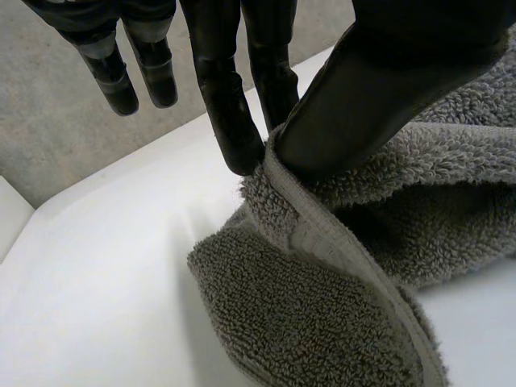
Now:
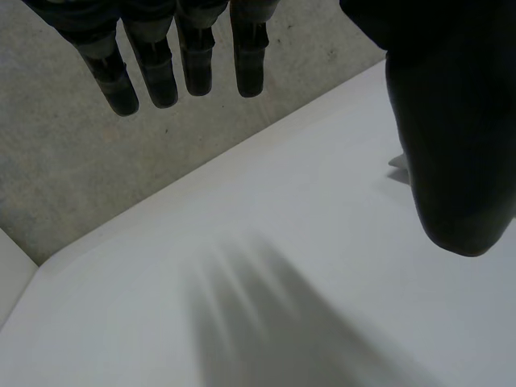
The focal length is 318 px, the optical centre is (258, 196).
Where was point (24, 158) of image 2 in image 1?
[15, 91]
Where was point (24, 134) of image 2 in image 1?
[13, 63]
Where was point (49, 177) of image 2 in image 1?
[43, 115]
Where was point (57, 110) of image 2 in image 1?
[49, 38]
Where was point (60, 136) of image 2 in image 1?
[54, 69]
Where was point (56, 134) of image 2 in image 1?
[48, 66]
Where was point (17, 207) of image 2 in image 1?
[10, 146]
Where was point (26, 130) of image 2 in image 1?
[14, 59]
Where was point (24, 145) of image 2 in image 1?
[14, 76]
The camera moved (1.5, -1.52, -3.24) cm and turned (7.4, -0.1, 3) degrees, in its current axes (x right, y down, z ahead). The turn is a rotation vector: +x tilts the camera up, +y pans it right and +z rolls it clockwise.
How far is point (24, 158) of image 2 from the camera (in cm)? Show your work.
In image 1: (15, 91)
Lens distortion: small
With the camera's turn undone = (15, 91) rotated by (-7.4, 0.1, -3) degrees = (19, 147)
Parallax in y = 147 − 158 = -11 px
Pixels from centre = 147 − 196 = -49 px
Depth = (focal length × move down − pixels from centre × move ahead) / parallax = (318 × (-1.52) − (-49) × (-3.24)) / (-11) = (-483.36 − 158.76) / (-11) = -642.12 / (-11) = 58.4 cm
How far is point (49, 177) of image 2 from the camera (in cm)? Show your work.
In image 1: (43, 115)
Lens distortion: small
With the camera's turn undone = (43, 115) rotated by (-7.4, 0.1, -3) degrees = (46, 169)
Parallax in y = 169 − 177 = -8 px, too small to triangulate
Depth ≈ 61.0 cm
